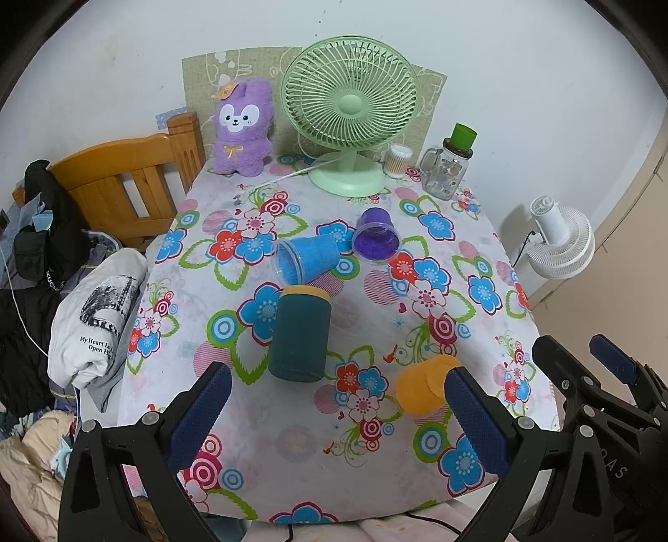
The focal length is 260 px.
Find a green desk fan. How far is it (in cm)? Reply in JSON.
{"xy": [351, 93], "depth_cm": 29.3}
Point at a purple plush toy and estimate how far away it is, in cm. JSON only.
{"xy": [244, 114], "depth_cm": 41.5}
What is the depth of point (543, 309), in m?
1.150
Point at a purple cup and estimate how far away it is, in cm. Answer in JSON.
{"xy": [376, 242], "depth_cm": 42.0}
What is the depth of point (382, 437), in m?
0.282
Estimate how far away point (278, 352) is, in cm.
27.7
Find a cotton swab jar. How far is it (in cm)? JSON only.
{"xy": [397, 156], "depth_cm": 53.3}
